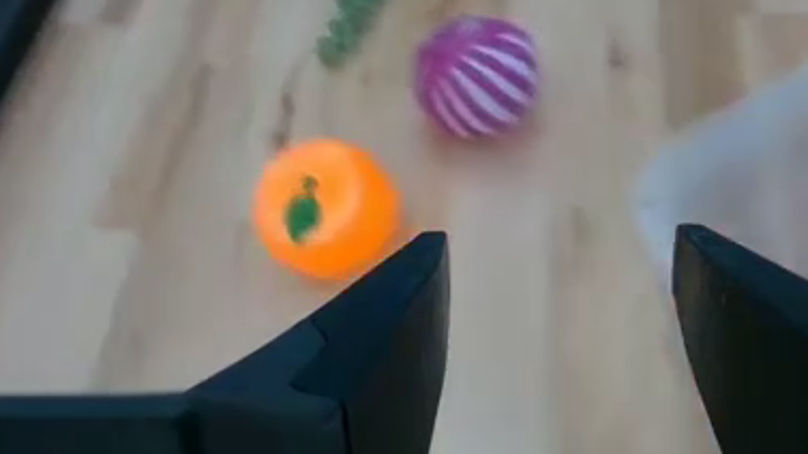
Operator: With y measured downward from the top of the image, whose center has the lower y number, the striped ball or the toy orange near (x=326, y=198)?
Robot: the striped ball
Operator: If I'm facing the camera, should I look to my left or right of the striped ball to find the toy orange near (x=326, y=198)?
Robot: right
Operator: If a sheet were pulled sideways across the picture so it covered the striped ball before the toy orange near (x=326, y=198), which side would it come from, right or left?
Robot: right
